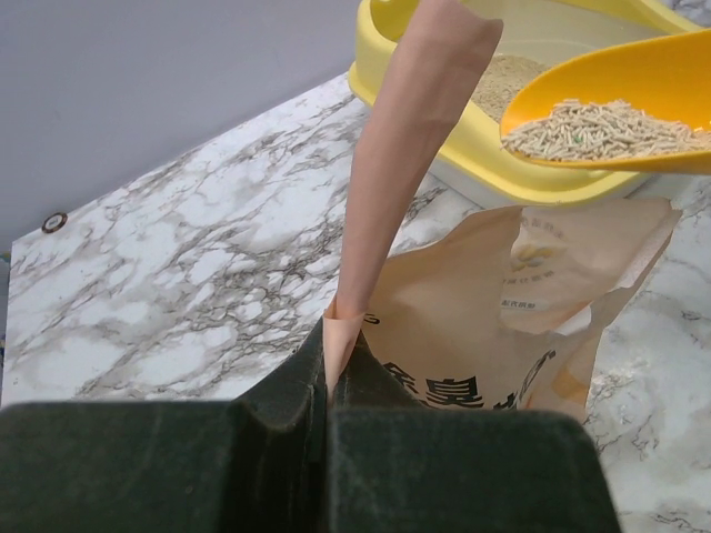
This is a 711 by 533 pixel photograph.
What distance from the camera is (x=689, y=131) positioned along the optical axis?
17.0 cm

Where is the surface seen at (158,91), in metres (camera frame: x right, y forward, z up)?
(-0.286, 0.616, 0.258)

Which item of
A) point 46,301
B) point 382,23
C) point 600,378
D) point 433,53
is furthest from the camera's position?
point 46,301

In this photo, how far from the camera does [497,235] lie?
13.2 cm

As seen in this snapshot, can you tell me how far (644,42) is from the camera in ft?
0.58

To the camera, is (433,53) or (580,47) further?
(580,47)

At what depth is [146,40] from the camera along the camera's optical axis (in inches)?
22.37

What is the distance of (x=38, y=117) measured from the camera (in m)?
0.57

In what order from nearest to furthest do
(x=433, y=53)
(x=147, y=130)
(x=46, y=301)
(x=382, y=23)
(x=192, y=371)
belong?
1. (x=433, y=53)
2. (x=192, y=371)
3. (x=382, y=23)
4. (x=46, y=301)
5. (x=147, y=130)

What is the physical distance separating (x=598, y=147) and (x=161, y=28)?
1.960 feet

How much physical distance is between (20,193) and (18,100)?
0.457 ft

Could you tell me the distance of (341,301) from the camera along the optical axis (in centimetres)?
9.9

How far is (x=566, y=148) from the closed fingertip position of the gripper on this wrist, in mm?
118

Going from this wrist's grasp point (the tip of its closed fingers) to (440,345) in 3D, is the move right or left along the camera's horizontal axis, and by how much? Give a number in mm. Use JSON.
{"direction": "right", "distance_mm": 34}

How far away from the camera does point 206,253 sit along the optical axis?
53.6 cm

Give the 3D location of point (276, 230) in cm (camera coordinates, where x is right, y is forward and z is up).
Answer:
(-10.0, 53.1, 5.1)

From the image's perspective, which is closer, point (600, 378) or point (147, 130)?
point (600, 378)

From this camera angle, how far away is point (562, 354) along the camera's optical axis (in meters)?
0.21

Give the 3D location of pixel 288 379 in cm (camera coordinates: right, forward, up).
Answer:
(-1.5, 9.1, -2.2)

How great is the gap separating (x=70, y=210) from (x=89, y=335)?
0.27 meters

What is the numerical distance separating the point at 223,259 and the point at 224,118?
28.3 cm

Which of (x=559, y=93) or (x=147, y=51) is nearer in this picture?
(x=559, y=93)

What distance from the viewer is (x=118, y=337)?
0.49m

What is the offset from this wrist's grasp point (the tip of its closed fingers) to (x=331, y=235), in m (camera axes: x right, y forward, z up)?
(-0.025, 0.354, 0.060)

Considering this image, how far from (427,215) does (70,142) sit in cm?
51.3

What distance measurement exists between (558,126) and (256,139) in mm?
546

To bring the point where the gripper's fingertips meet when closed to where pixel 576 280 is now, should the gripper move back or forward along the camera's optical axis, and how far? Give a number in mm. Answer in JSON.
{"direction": "forward", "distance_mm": 51}
